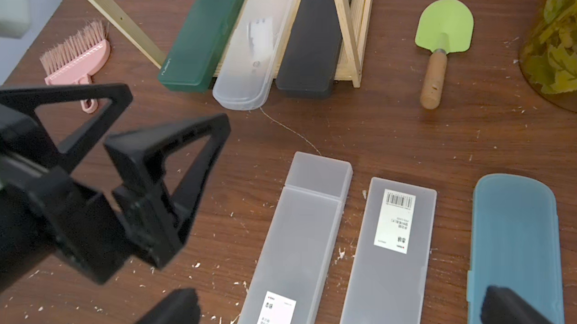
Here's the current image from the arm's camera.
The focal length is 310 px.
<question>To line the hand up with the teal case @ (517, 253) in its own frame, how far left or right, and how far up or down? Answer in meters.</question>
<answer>right: 0.177, then down: 0.138</answer>
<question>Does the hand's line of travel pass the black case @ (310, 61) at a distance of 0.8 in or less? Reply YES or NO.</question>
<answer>NO</answer>
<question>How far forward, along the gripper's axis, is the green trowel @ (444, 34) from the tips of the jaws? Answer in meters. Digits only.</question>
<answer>0.380</answer>
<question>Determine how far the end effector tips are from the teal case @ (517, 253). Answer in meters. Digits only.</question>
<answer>0.271</answer>
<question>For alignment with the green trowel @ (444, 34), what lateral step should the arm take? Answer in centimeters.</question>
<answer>right: 15.8</answer>
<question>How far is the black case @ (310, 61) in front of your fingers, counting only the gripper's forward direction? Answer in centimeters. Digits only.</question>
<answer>34.4</answer>
